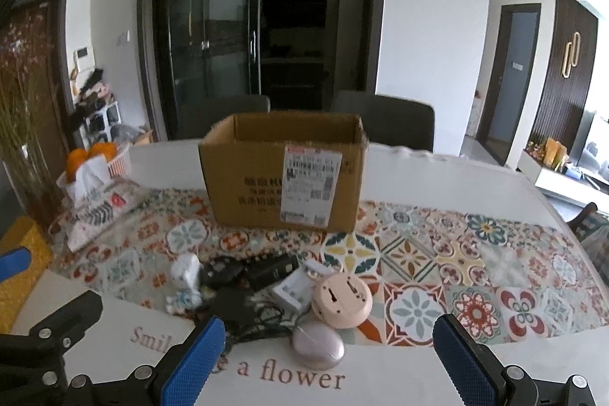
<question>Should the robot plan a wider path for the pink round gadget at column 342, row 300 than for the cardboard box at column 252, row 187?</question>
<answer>No.</answer>
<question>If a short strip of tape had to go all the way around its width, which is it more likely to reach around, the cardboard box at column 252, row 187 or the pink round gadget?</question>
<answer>The pink round gadget.</answer>
